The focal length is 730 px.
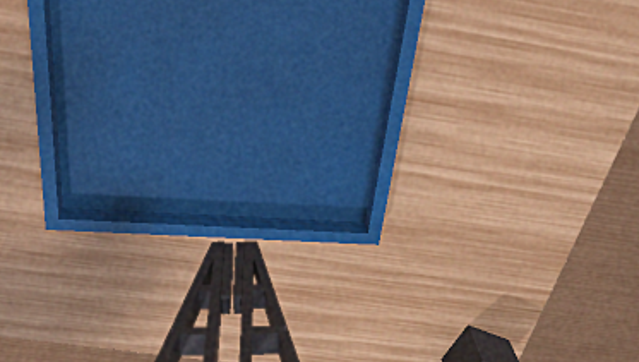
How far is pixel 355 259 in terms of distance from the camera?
0.352m

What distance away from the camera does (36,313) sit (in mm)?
349

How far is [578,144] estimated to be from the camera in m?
0.331

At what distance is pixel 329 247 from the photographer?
34.7 centimetres

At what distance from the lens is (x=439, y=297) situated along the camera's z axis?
1.209 ft

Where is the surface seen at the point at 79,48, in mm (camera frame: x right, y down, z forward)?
(-96, -52, 282)

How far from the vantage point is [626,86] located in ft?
1.046

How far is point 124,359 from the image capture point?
1.589m

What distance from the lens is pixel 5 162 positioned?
1.006 ft

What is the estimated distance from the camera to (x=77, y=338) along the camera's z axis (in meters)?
0.360
